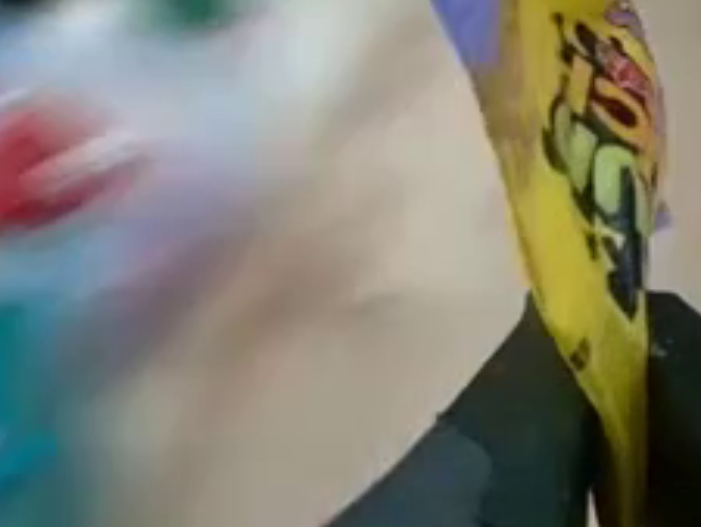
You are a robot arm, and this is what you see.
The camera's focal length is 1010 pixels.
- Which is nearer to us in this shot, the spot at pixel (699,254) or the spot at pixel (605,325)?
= spot at pixel (605,325)
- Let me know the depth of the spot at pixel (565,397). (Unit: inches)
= 3
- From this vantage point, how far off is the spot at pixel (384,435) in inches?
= 13
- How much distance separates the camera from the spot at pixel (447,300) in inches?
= 14
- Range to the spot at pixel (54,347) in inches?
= 13
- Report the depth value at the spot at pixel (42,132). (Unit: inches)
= 17
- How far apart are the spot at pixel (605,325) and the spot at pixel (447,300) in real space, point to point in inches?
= 11
